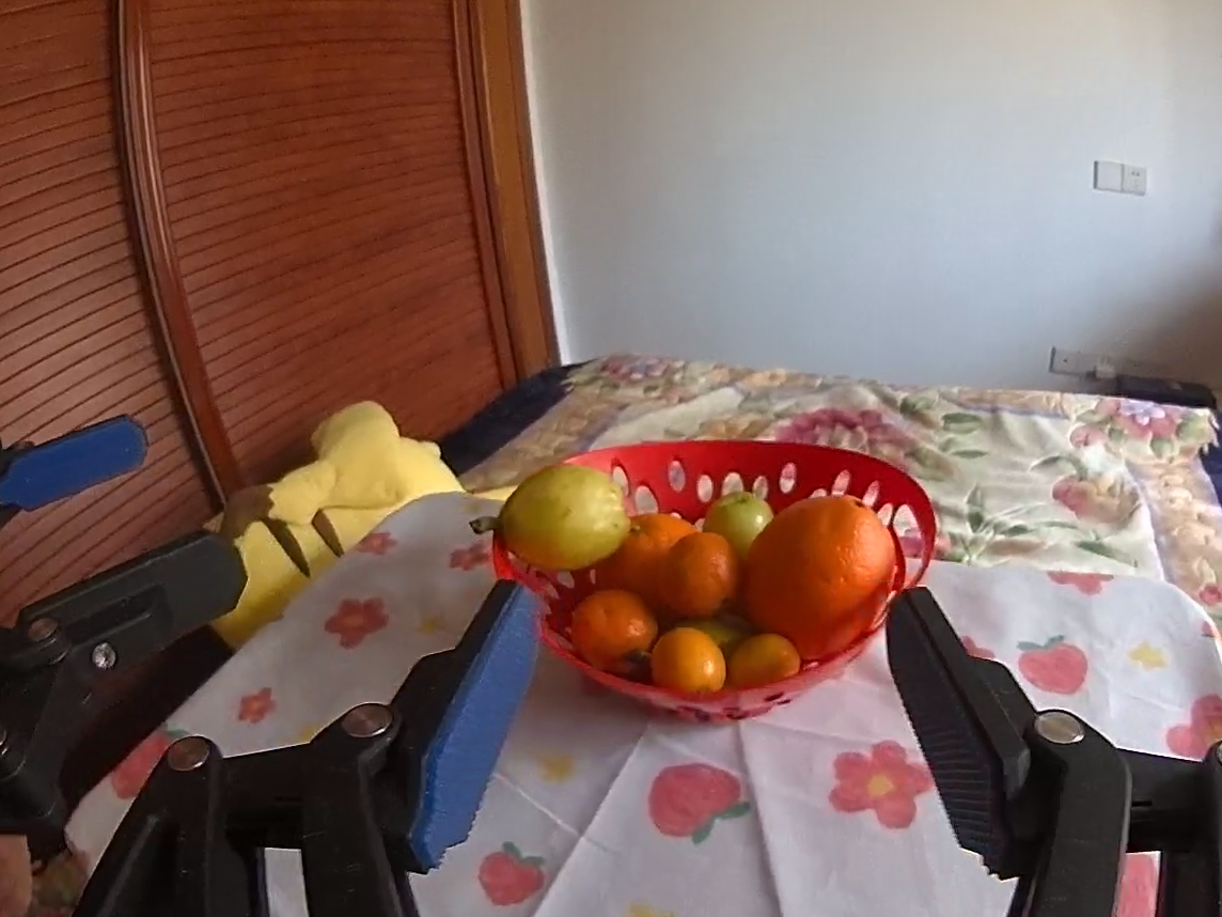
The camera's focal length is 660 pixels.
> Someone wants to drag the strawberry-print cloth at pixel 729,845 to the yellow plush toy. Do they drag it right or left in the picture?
Left.
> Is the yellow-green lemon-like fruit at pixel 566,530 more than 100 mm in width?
No.
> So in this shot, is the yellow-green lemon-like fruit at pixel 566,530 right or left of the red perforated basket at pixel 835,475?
Left.
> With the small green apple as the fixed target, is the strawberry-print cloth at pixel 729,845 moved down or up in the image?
Up.
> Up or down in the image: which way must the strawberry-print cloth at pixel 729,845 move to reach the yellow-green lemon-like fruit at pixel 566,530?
Up.
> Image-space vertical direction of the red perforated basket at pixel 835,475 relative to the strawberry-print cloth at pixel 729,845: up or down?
Up.
